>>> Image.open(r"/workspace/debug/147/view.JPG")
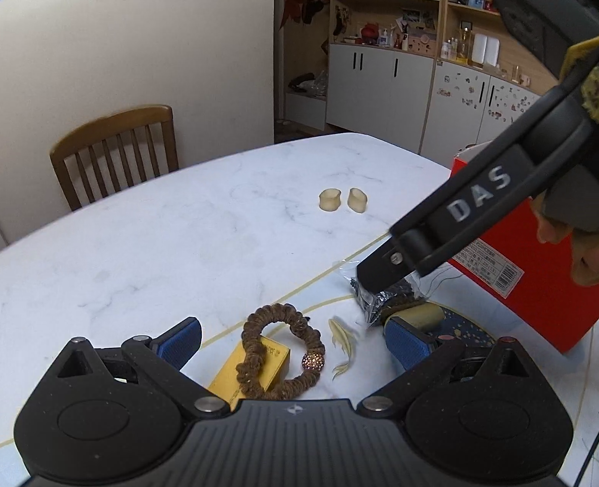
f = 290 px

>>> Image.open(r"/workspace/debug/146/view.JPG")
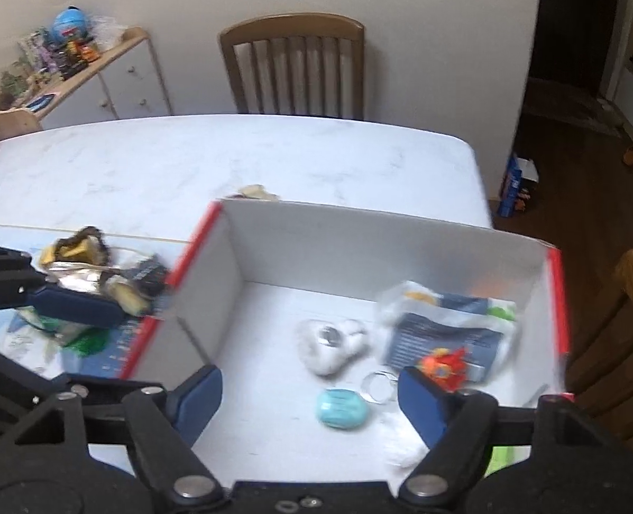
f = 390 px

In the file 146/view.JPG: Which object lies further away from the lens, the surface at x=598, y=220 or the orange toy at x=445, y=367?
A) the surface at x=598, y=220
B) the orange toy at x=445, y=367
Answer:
A) the surface at x=598, y=220
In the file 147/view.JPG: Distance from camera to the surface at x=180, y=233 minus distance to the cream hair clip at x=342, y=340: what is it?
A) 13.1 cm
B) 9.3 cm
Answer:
B) 9.3 cm
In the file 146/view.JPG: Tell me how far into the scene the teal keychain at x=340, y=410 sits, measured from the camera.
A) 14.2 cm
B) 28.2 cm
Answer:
B) 28.2 cm
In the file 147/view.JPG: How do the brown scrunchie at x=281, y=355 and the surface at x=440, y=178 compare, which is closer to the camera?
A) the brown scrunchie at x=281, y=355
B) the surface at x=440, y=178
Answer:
A) the brown scrunchie at x=281, y=355
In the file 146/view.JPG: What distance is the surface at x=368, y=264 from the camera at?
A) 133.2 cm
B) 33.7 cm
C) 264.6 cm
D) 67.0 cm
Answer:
B) 33.7 cm
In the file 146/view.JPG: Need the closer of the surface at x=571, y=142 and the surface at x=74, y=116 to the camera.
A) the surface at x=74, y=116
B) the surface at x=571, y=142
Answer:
A) the surface at x=74, y=116
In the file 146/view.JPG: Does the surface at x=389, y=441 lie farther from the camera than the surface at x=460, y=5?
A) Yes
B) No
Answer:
B) No
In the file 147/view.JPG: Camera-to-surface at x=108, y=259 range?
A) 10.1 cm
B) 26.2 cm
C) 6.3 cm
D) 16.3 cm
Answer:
B) 26.2 cm
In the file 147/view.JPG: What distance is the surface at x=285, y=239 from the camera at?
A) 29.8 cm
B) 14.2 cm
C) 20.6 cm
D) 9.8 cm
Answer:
A) 29.8 cm
